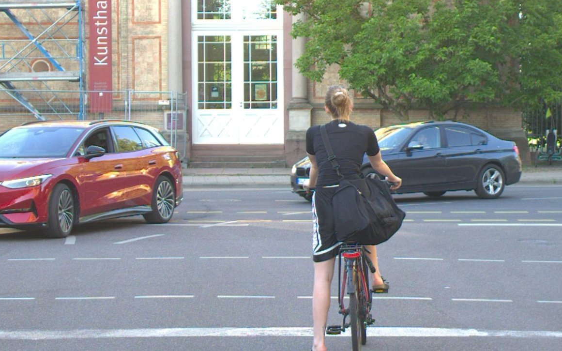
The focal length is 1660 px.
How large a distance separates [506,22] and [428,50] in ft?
7.01

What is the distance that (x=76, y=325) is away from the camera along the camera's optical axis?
12.6 meters

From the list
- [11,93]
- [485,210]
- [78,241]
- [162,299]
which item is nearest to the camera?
[162,299]

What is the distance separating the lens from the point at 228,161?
46938 millimetres

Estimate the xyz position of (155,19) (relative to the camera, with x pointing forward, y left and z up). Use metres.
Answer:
(47.58, 3.61, 4.44)

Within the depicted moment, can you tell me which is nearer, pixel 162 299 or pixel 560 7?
pixel 162 299

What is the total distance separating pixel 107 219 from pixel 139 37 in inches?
1002

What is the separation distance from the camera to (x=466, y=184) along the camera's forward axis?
29.9 metres

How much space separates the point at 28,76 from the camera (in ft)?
149

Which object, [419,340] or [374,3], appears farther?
[374,3]

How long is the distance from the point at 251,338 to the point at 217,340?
1.08 ft

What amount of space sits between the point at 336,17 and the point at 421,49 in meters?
2.59

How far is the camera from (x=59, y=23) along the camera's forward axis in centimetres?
4757

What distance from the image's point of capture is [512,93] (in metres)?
45.8

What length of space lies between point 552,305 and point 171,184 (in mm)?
10660

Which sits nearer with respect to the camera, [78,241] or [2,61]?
[78,241]

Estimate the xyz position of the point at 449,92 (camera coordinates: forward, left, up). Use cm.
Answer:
(4261, -433, 211)

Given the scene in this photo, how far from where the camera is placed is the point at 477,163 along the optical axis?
98.1 feet

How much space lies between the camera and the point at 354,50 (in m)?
43.1

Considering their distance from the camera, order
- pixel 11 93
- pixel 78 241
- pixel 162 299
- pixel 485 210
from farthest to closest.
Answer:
pixel 11 93, pixel 485 210, pixel 78 241, pixel 162 299

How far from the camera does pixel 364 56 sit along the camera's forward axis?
4755 centimetres

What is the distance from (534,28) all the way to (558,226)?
20859 mm

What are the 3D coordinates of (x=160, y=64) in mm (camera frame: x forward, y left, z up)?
(47647, 3452, 3185)
